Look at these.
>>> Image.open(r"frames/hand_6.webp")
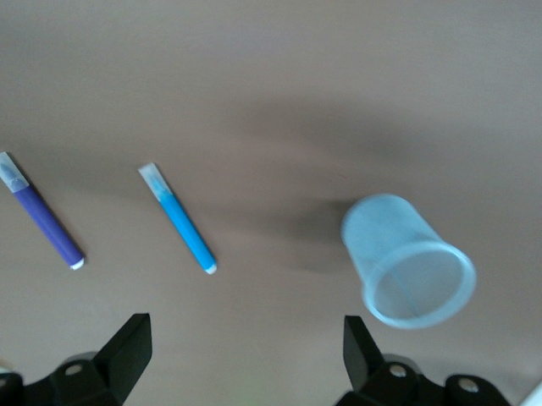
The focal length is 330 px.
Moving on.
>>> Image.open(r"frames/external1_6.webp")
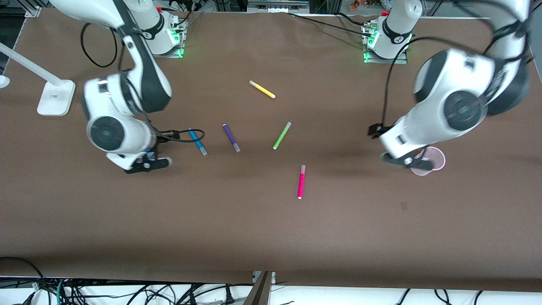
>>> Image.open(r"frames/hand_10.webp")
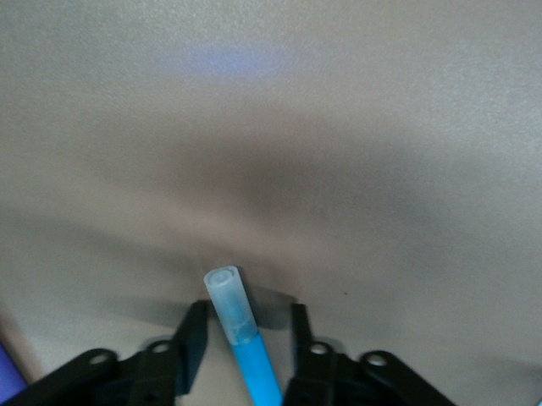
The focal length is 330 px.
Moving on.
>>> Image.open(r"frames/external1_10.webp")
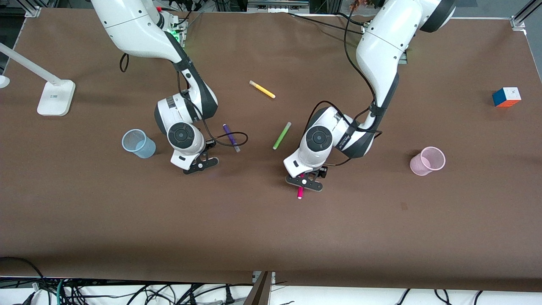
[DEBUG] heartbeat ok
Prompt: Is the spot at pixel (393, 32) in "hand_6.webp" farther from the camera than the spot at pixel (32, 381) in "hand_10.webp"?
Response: yes

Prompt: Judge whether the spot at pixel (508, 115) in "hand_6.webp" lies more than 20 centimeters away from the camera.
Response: yes

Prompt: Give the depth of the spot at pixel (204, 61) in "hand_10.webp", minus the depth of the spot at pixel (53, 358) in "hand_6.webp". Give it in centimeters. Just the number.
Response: -29.3

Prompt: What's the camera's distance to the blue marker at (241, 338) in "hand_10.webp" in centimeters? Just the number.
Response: 15.1

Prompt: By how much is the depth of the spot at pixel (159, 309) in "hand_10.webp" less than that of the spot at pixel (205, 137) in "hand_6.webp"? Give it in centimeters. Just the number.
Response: 13.8

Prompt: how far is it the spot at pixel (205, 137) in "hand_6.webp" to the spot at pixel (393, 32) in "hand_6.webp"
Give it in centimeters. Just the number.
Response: 17.7

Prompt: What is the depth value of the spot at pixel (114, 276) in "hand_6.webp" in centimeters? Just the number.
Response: 35.6

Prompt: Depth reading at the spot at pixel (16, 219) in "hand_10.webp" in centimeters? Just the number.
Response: 13.4

